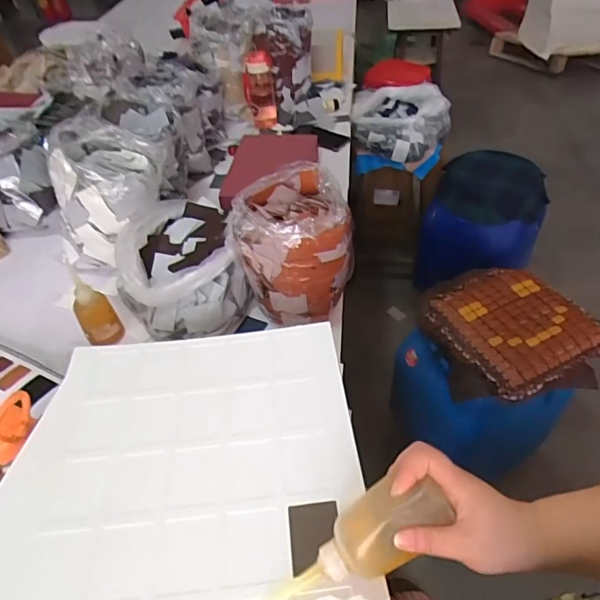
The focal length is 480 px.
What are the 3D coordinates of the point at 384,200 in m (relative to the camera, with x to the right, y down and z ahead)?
(0.350, -0.411, 1.981)

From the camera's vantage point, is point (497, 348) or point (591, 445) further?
point (591, 445)

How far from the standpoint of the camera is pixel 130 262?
857 mm

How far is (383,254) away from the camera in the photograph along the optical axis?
6.452 feet

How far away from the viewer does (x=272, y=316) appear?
35.04 inches

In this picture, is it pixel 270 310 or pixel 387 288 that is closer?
pixel 270 310

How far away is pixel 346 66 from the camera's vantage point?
5.765 feet

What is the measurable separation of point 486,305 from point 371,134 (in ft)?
2.344

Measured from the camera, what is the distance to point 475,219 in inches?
56.96

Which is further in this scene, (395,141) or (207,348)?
(395,141)

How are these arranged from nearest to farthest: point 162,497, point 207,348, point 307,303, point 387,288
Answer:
point 162,497 < point 207,348 < point 307,303 < point 387,288

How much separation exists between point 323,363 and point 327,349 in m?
0.025

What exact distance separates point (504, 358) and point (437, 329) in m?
0.154

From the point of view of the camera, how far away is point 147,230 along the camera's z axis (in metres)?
0.940

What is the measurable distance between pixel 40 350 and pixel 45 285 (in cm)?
20.7

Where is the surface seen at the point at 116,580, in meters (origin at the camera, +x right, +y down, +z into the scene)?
(-0.163, 0.248, 0.428)

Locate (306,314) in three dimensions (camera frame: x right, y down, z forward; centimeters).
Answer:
(1.2, 2.5, 85.3)

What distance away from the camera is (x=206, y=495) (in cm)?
49.3

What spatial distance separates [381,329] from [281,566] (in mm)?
1401

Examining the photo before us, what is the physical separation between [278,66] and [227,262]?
88.9 centimetres

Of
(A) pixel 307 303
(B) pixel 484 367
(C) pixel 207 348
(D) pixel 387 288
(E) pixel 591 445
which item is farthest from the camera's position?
(D) pixel 387 288

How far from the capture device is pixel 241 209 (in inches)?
30.87

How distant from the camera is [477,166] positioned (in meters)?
1.515
